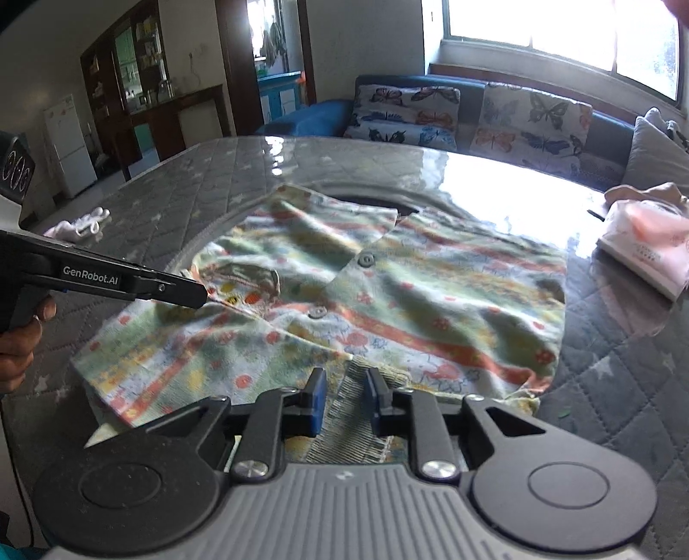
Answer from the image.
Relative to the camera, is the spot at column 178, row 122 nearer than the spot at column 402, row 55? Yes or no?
No.
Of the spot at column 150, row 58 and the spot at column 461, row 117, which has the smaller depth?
spot at column 461, row 117
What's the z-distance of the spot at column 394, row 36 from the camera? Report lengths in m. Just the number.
1.45
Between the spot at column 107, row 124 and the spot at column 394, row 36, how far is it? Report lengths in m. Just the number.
4.03
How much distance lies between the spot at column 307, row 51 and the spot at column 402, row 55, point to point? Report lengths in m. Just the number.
0.69
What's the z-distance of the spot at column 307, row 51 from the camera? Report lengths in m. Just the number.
1.73
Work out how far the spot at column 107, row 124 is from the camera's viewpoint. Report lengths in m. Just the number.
3.03
